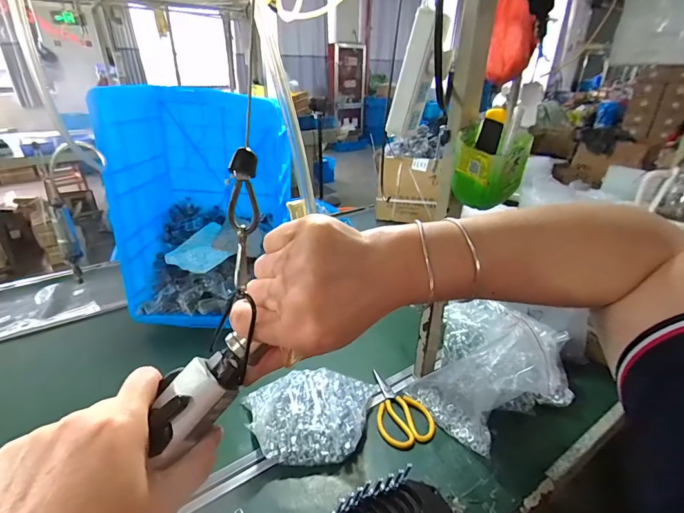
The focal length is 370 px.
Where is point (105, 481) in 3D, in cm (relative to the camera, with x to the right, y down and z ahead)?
(-10.9, 10.4, 16.9)

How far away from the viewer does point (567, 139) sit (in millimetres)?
2073

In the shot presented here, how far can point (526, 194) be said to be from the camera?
4.992 ft

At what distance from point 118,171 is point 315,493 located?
2.558ft

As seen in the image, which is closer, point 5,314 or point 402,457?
point 402,457

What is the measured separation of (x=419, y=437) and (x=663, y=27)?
1563 mm

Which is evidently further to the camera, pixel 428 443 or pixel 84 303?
pixel 84 303

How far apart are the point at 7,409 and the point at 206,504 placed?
73.6 centimetres

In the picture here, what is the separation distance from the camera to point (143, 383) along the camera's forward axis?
0.211 m

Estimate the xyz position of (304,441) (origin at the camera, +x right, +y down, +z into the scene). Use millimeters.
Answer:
(-63, 313, 620)

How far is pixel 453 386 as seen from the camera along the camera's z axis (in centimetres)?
71.9

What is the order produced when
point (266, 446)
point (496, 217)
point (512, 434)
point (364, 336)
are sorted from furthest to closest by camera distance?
point (364, 336), point (512, 434), point (266, 446), point (496, 217)

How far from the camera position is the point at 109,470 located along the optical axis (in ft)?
0.564

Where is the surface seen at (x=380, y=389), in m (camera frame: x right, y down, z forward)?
(0.079, 0.276, 0.760)

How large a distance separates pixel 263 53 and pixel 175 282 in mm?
658

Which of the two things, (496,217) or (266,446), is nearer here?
(496,217)

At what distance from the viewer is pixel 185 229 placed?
102.8cm

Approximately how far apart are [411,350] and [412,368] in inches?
2.28

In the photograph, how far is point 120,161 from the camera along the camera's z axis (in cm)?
83.8

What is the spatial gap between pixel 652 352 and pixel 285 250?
224 mm

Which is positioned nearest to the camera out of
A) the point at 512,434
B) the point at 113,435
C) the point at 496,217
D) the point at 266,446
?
the point at 113,435

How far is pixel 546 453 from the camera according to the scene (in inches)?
25.87

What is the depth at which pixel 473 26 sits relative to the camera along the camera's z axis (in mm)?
496
